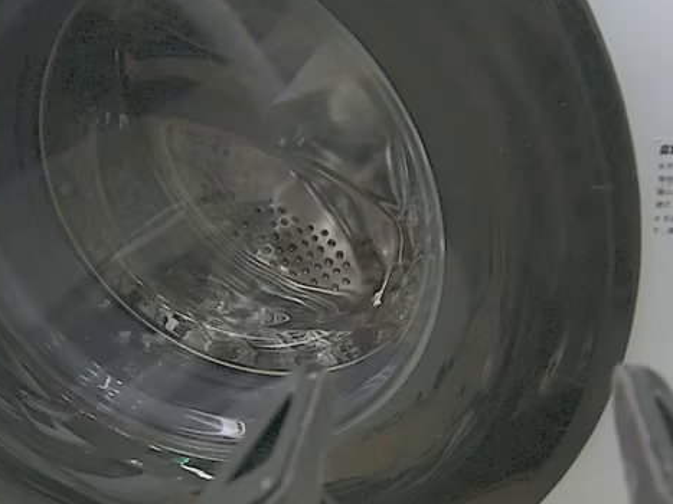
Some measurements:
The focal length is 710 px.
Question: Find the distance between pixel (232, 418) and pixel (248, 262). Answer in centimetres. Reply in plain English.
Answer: The vector from pixel (232, 418) to pixel (248, 262) has a length of 10.4 cm.

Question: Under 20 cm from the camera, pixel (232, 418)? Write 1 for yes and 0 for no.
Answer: 0

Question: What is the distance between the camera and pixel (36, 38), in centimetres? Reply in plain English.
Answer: In camera coordinates, pixel (36, 38) has a depth of 44.7 cm.

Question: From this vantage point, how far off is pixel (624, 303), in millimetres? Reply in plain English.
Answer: The range from the camera to pixel (624, 303) is 316 mm.

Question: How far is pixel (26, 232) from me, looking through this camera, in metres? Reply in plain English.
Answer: The range from the camera to pixel (26, 232) is 0.497 m.

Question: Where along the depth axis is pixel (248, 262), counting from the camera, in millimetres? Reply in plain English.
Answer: From the lens, pixel (248, 262) is about 488 mm away.

